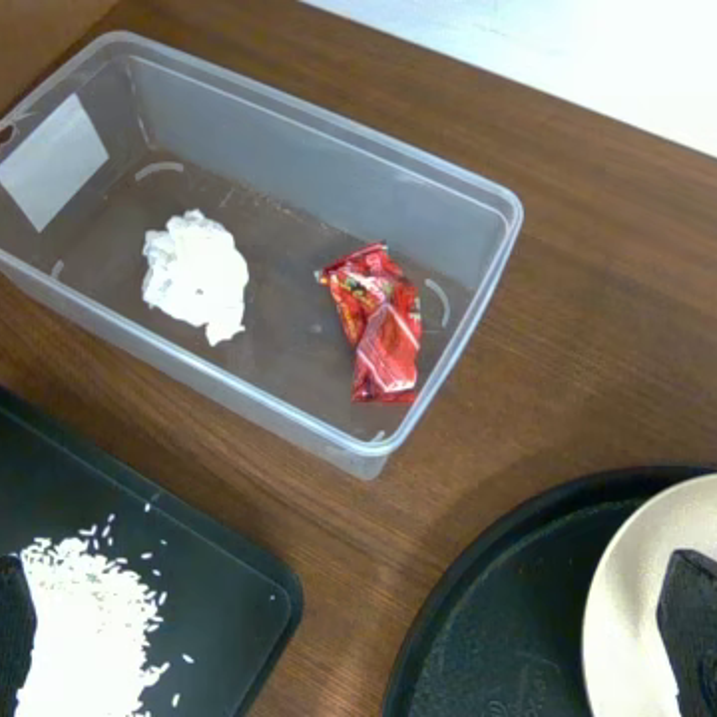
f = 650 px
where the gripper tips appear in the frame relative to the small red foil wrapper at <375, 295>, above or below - below
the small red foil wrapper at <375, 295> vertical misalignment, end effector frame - down by 7.8 cm
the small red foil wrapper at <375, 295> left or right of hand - right
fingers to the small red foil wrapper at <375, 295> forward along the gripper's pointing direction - 33.1 cm
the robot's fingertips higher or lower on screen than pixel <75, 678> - higher
